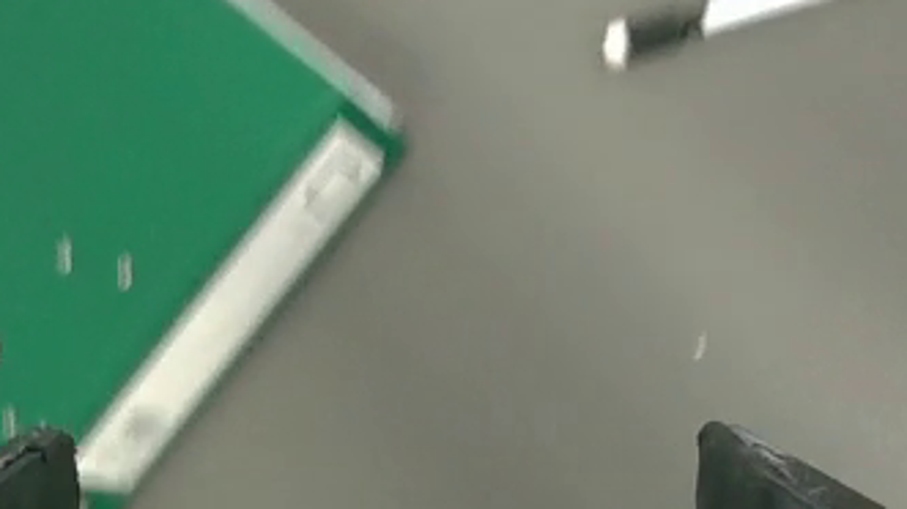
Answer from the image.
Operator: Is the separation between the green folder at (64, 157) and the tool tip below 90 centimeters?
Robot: yes
